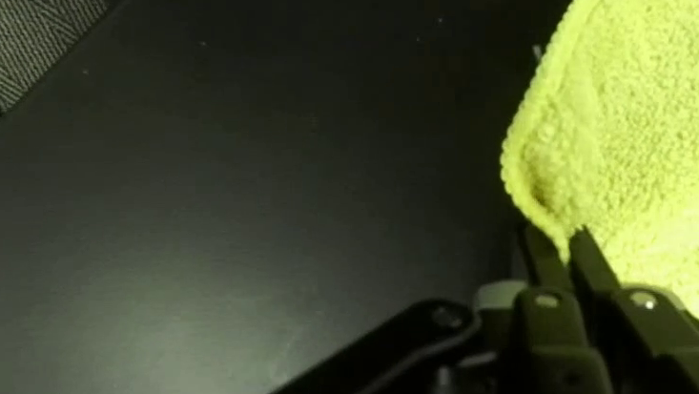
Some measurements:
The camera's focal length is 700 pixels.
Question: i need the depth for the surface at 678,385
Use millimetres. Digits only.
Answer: 96

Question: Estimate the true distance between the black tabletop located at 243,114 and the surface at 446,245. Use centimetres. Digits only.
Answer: 7.5

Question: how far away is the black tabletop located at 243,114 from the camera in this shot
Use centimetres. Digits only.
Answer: 21.9

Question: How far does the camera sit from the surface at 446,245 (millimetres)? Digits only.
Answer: 220

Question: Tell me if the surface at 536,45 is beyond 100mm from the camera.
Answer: yes

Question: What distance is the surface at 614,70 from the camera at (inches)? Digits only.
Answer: 7.6

